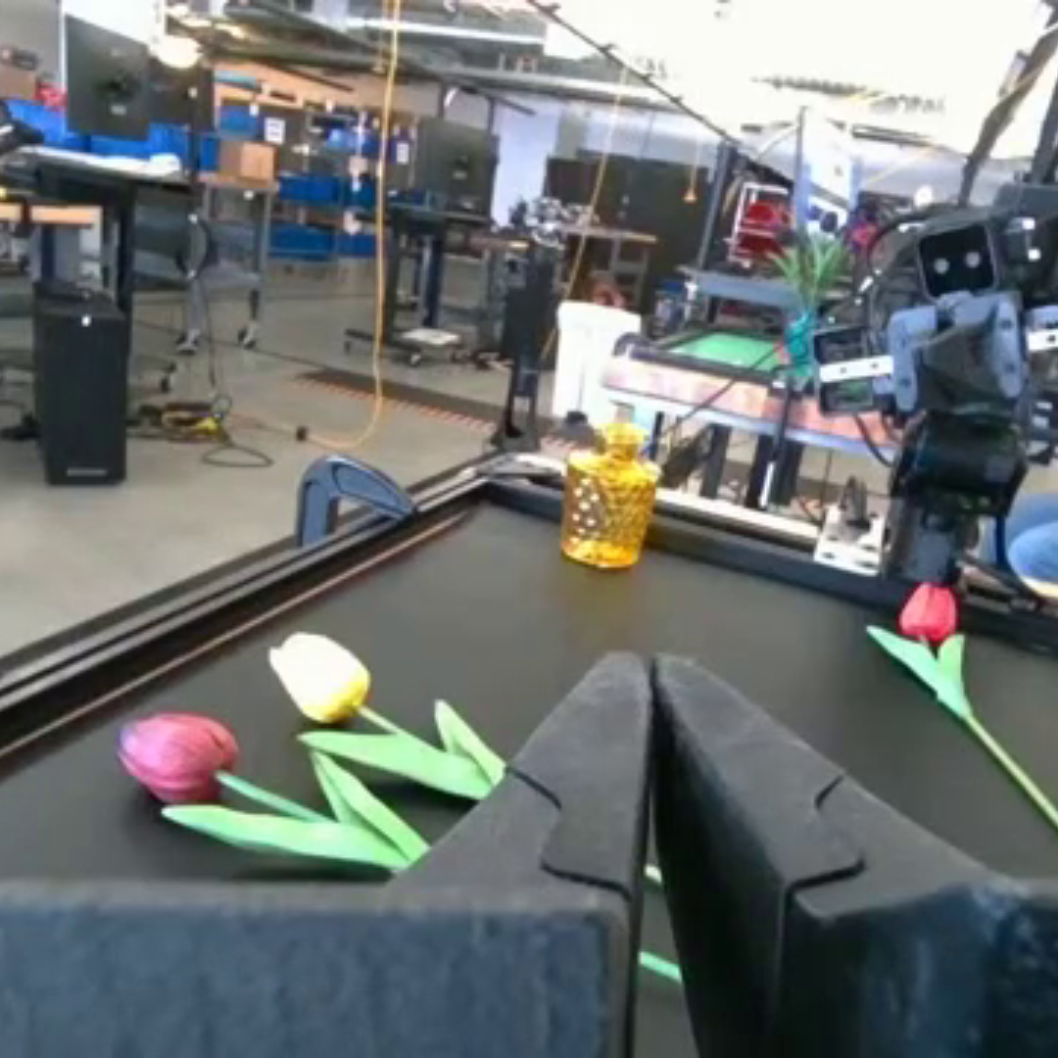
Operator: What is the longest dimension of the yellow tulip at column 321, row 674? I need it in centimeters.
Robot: It's 4.9 centimeters long.
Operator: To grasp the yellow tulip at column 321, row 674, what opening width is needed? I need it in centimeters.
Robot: Approximately 3.2 centimeters.
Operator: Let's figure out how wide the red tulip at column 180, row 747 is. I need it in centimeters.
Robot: About 4.2 centimeters, judging by the image.
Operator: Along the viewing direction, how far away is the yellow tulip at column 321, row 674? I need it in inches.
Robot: It's 17.3 inches away.
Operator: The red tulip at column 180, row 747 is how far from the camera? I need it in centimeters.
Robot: About 36.4 centimeters.
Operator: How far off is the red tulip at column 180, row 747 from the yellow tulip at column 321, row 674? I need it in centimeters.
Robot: My estimate is 8.5 centimeters.
